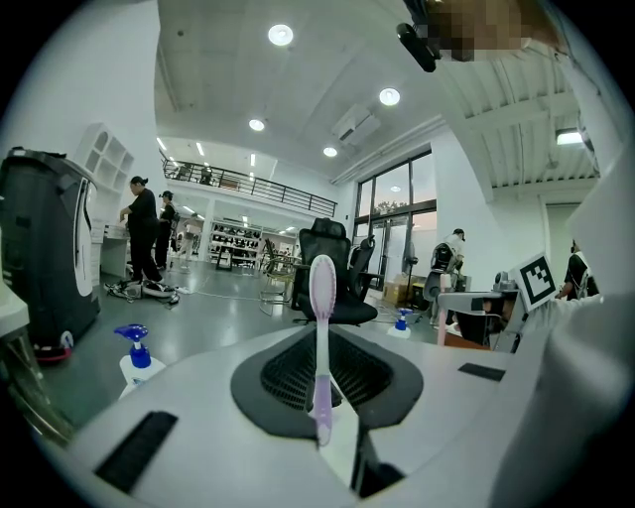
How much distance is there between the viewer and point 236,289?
2409mm

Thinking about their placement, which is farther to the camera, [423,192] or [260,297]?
[423,192]

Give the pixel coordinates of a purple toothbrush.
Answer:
(322,297)

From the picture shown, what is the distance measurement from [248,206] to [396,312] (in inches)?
215.44

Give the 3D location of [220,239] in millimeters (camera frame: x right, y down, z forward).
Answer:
(-3643, -502, 4992)

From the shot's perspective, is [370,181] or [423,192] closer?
[423,192]

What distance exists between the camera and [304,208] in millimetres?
5984

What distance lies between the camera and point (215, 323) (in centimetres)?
118.1

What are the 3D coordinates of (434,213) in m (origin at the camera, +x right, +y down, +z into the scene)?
(3.035, -1.036, 3.311)

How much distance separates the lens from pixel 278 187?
5.834 meters

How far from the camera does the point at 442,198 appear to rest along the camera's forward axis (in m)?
2.901

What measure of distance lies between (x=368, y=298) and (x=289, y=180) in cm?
561.1

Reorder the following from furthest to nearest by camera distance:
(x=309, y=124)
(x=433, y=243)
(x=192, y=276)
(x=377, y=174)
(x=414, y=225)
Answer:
(x=377, y=174), (x=309, y=124), (x=414, y=225), (x=433, y=243), (x=192, y=276)

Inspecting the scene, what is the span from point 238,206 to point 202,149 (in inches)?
130.95

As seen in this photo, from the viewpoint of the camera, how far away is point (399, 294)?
10.064 ft

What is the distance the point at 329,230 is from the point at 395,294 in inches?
105.53

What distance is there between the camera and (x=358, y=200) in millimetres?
6113

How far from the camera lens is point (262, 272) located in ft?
15.678
